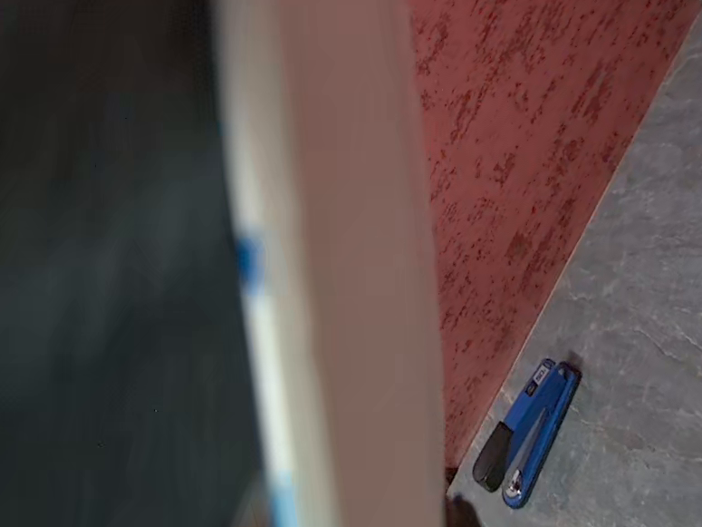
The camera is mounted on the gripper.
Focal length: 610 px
the blue stapler at (530,439) z distance from camera = 681 millimetres
the spot at (540,309) camera distance = 847 millimetres
the spot at (587,377) camera range = 665 millimetres
d(the blue stapler at (530,439), the spot at (587,377)) = 90 millimetres
sensor-to-spot at (512,427) distance = 682 millimetres
the spot at (453,176) depth = 763 millimetres
closest between the spot at (657,358) and the spot at (572,192) = the spot at (657,358)
